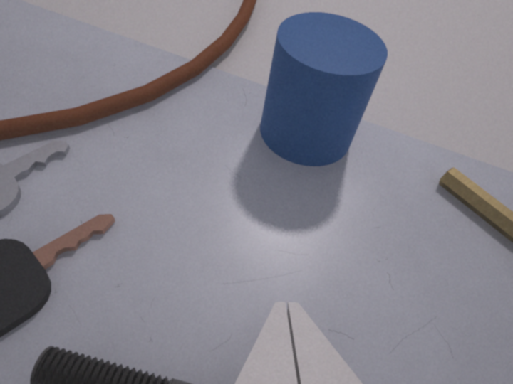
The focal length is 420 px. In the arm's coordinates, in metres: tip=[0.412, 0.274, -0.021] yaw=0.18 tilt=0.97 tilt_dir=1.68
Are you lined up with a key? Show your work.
Key: at (31, 273)
Where the gripper would land if it went straight down: (277, 327)
Error right in the image ≈ -0.070 m
Error up in the image ≈ 0.010 m
Image right, in the arm's axes = (cos(yaw), sin(yaw)) = (cos(0.18), sin(0.18)) = (0.984, 0.179)
Image up, in the arm's axes = (-sin(yaw), cos(yaw)) = (-0.179, 0.984)
Move = error right × image right + error up × image up = -0.070 × (0.984, 0.179) + 0.010 × (-0.179, 0.984) = (-0.071, -0.003) m
Target = tip + move = (0.412, 0.274) + (-0.071, -0.003) = (0.341, 0.271) m
Distance to move = √((-0.071)² + (-0.003)²) = 0.071 m
Lined up (within 0.02 m)? 0.071 ≥ 0.02, so no
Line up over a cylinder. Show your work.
Cylinder: at (319, 86)
Where the gripper would land if it went straight down: (277, 327)
Error right in the image ≈ 0.009 m
Error up in the image ≈ 0.065 m
Image right, in the arm's axes = (cos(yaw), sin(yaw)) = (cos(0.18), sin(0.18)) = (0.984, 0.179)
Image up, in the arm's axes = (-sin(yaw), cos(yaw)) = (-0.179, 0.984)
Move = error right × image right + error up × image up = 0.009 × (0.984, 0.179) + 0.065 × (-0.179, 0.984) = (-0.003, 0.066) m
Target = tip + move = (0.412, 0.274) + (-0.003, 0.066) = (0.409, 0.340) m
Distance to move = √((-0.003)² + 0.066²) = 0.066 m
Lined up before moving (within 0.02 m)? 0.066 ≥ 0.02, so no
